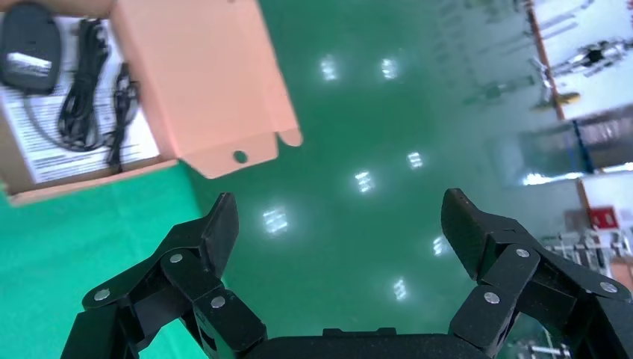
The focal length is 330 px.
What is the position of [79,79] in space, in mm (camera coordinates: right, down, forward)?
(-316, -137, 426)

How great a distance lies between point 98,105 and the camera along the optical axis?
0.437 m

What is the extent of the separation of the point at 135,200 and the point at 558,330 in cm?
49.0

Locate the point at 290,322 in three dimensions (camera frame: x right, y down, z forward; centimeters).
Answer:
(-5.4, 26.0, 60.7)

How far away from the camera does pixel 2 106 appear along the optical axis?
376 mm

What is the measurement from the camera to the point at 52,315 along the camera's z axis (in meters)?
0.371

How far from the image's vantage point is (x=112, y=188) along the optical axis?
44.0 centimetres

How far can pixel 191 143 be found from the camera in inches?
18.34

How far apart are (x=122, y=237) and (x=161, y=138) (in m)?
0.146

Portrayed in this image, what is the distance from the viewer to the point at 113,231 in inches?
16.96

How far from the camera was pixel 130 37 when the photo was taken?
17.19 inches

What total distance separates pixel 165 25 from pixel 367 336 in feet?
1.725

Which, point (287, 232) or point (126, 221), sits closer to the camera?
point (126, 221)

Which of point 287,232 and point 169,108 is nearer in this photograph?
point 169,108

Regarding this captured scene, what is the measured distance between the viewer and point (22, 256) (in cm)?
36.5

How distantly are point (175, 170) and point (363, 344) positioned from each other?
498mm

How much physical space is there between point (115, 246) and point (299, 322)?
0.355 m

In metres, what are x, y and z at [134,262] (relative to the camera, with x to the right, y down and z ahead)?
(-0.250, 0.108, 0.440)

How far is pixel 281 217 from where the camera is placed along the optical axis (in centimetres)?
64.0

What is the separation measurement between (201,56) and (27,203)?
0.963ft
